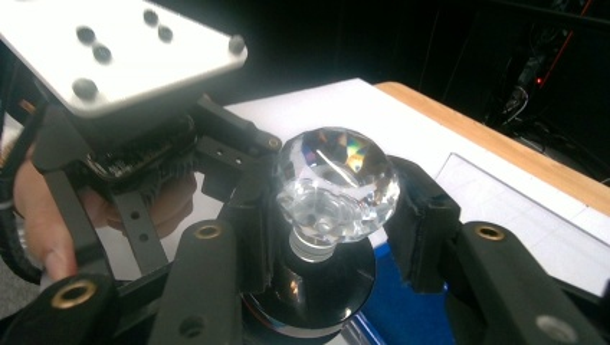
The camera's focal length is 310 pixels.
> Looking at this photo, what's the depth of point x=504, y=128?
67.6 in
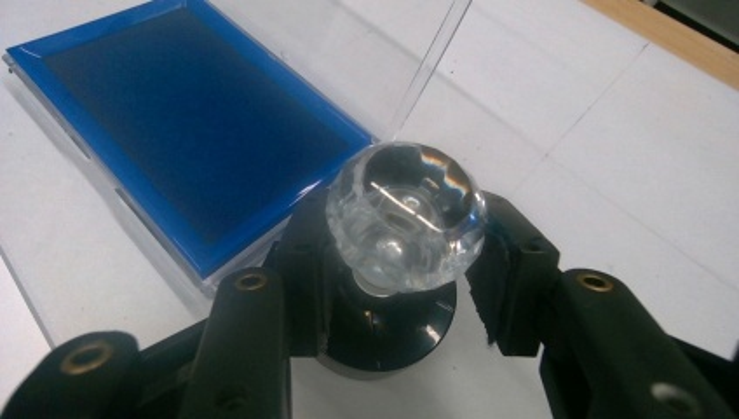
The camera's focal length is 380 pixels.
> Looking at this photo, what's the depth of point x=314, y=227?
3.3 in
